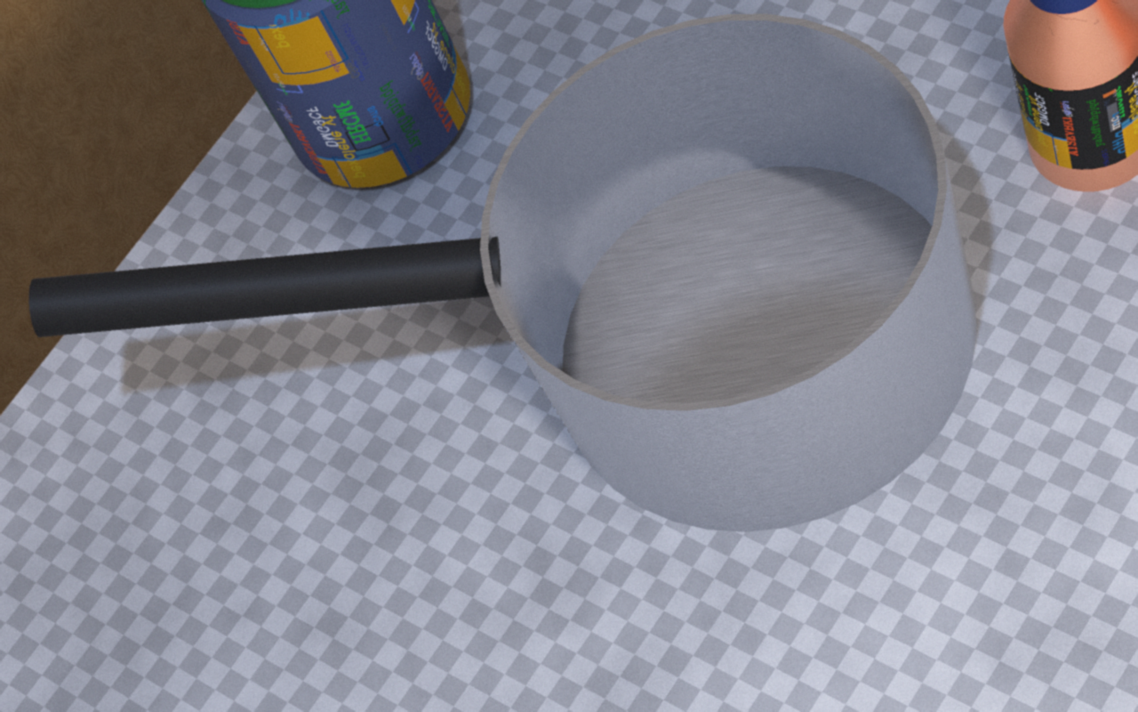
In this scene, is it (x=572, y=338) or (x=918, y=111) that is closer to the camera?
(x=918, y=111)

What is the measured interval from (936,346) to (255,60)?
11.67 inches

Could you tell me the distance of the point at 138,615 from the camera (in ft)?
3.28

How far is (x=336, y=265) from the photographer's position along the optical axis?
93.0 centimetres

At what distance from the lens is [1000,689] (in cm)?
88.8

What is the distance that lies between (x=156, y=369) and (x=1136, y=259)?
1.310ft

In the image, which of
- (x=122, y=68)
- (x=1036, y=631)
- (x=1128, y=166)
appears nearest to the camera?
(x=1036, y=631)

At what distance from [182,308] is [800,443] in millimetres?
230

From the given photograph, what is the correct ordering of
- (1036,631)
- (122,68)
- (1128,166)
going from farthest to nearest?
(122,68) > (1128,166) > (1036,631)

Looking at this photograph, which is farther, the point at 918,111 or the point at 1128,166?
the point at 1128,166

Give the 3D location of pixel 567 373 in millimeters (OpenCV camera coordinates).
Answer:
(-1, 7, 1001)

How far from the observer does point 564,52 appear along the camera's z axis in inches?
42.97

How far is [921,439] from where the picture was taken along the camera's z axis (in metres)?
0.94

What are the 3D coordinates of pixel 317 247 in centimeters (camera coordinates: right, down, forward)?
(-10.5, -4.5, 107.2)

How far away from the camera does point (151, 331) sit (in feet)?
3.52

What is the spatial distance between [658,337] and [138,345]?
0.23 meters

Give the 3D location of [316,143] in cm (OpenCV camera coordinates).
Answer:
(-10.4, -8.7, 105.3)

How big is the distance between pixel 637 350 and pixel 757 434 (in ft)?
0.41

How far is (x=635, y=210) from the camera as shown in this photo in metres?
1.02

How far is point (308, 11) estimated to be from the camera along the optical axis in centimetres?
98.2

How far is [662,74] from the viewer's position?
3.199 ft

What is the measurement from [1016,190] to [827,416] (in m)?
0.16
